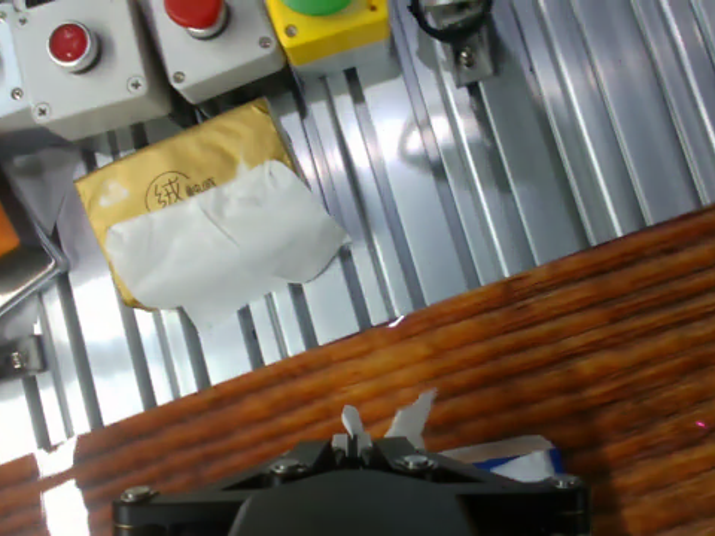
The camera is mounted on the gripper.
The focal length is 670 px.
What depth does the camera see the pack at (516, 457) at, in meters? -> 0.399m
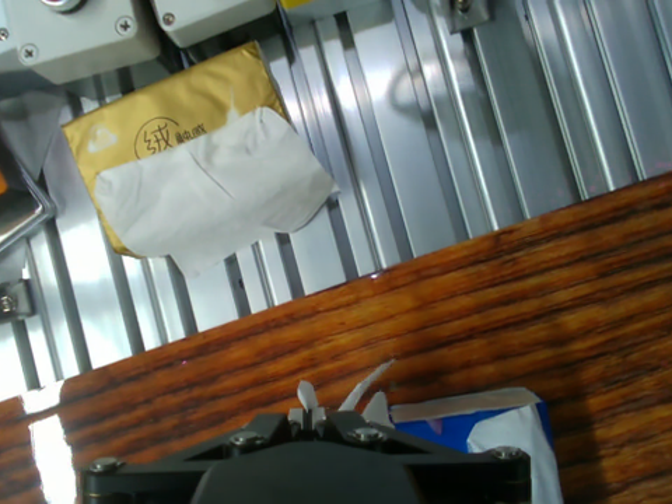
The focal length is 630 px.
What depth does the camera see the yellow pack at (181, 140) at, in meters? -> 0.381m
